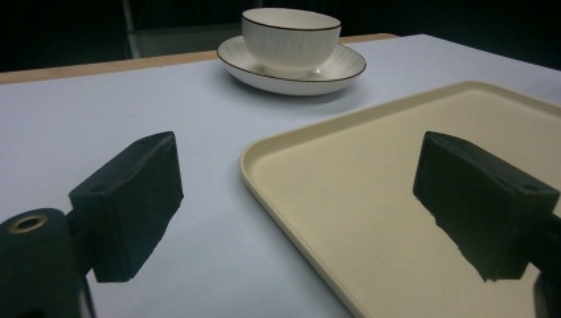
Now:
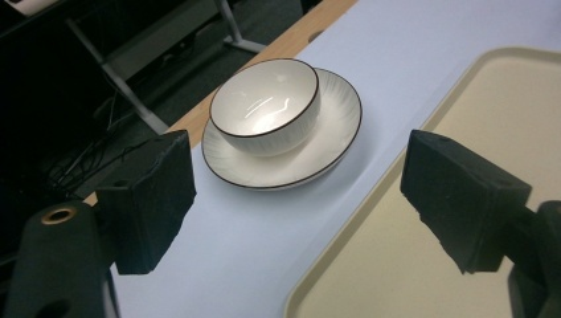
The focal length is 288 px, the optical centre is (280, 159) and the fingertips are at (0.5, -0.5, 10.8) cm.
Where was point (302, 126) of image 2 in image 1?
[316, 45]
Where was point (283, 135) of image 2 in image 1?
[299, 41]
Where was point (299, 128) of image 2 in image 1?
[314, 44]
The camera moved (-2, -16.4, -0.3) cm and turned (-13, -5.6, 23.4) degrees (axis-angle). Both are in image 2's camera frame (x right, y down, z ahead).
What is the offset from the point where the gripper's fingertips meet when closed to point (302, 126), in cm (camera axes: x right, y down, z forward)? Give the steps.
Same point in image 1: (316, 45)
Lens distortion: small
Corrected for the turn = (316, 45) rotated by (13, 5.6, -23.4) degrees = (281, -52)
Shift in y = -52 - 126 = -178 px
Pixels from centre = -52 - 159 = -211 px
Depth = (focal length · move down - pixels from centre · move ahead) / shift = (288 · (-16.4) - (-211) · (-0.3)) / (-178) = (-4723.2 - 63.3) / (-178) = -4786.5 / (-178) = 26.9 cm
Right of the camera = (x - centre x) · depth / focal length = (302 - 280) · 26.9 / 288 = 2.1 cm
Down from the camera = (y - centre y) · depth / focal length = (126 - 159) · 26.9 / 288 = -3.1 cm
From the fingertips = (right, down, depth) - fingertips = (2.1, -3.1, 26.9) - (0.5, -0.5, 10.8) = (1.6, -2.6, 16.1) cm
Between the fingers? no
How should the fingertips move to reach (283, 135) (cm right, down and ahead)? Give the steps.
Same point in image 1: (299, 41)
Lens distortion: small
Corrected for the turn = (299, 41) rotated by (13, 5.6, -23.4) degrees = (261, -47)
Shift in y = -47 - 135 = -182 px
Pixels from centre = -47 - 159 = -206 px
Depth = (focal length · move down - pixels from centre · move ahead) / shift = (288 · (-16.4) - (-206) · (-0.3)) / (-182) = (-4723.2 - 61.8) / (-182) = -4785 / (-182) = 26.3 cm
Right of the camera = (x - centre x) · depth / focal length = (283 - 280) · 26.3 / 288 = 0.3 cm
Down from the camera = (y - centre y) · depth / focal length = (135 - 159) · 26.3 / 288 = -2.2 cm
From the fingertips = (right, down, depth) - fingertips = (0.3, -2.2, 26.3) - (0.5, -0.5, 10.8) = (-0.2, -1.7, 15.5) cm
Between the fingers? no
